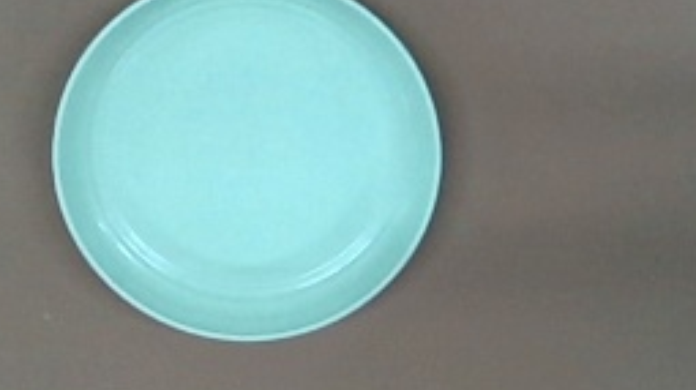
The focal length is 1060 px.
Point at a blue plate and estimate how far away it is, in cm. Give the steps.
Pixel: (247, 124)
Endpoints: (53, 155), (440, 155)
Span in the image = 440 − 53 = 387 px
Physical span ≈ 19.9 cm
Distance from the camera = focal length × physical span ÷ span in the image = 1060 × 19.9 ÷ 387 = 54.5 cm
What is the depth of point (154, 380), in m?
0.61
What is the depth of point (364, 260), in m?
0.57
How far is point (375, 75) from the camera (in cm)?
54.8
